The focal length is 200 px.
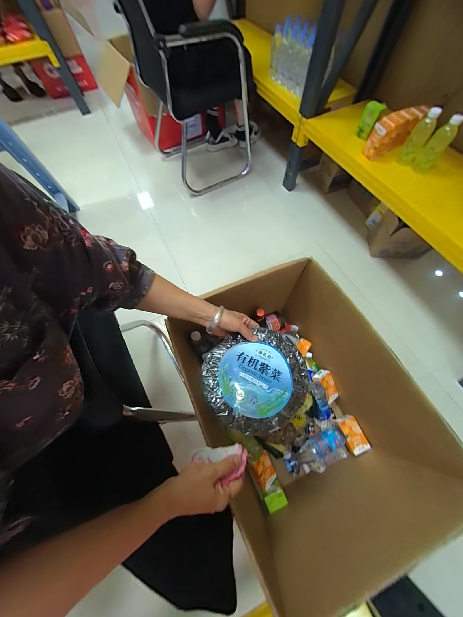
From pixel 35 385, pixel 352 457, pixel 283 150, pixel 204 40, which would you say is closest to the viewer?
pixel 35 385

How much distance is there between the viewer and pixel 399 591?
320 millimetres

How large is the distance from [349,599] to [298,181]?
1609mm

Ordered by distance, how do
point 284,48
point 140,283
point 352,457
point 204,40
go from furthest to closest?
point 284,48 > point 204,40 > point 352,457 > point 140,283

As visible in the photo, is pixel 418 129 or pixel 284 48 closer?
pixel 418 129

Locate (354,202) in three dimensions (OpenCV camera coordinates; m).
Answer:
(0.731, -0.633, 1.175)

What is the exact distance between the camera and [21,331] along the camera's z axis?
176mm

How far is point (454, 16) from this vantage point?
72.7 cm

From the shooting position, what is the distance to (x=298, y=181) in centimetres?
125.5

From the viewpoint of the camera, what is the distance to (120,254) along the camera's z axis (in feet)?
1.038

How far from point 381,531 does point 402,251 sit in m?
1.110

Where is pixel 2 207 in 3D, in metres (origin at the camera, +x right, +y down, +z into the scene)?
(-0.177, -0.078, 0.152)

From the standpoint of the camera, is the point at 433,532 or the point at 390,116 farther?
the point at 390,116

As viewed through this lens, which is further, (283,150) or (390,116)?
(283,150)

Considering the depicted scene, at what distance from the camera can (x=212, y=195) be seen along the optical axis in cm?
148.7

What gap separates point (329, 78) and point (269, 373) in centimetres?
136.6

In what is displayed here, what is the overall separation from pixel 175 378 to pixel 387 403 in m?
0.842

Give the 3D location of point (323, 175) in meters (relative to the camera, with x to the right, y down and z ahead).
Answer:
(0.551, -0.795, 1.176)

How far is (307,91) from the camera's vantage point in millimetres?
949

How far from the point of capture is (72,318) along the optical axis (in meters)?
0.246

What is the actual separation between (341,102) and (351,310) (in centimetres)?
117.0

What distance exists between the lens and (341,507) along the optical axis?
1.690ft

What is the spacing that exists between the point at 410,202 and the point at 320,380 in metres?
0.810
